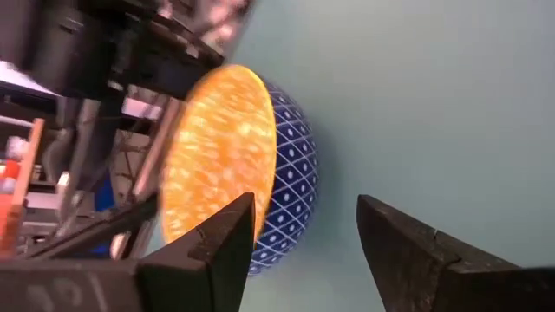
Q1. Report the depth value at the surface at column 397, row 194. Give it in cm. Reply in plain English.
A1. Looks like 13.8 cm.

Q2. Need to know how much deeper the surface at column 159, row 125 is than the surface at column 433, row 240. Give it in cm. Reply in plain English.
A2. 29.5 cm, approximately.

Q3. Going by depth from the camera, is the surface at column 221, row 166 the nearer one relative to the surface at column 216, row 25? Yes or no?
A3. Yes

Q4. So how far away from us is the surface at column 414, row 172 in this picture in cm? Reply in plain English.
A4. Close to 13.4 cm.

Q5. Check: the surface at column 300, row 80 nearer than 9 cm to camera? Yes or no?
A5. No

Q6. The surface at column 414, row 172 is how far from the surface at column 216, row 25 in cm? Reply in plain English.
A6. My estimate is 24.4 cm.

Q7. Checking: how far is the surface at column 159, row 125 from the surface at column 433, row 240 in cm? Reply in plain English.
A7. Just about 35.8 cm.

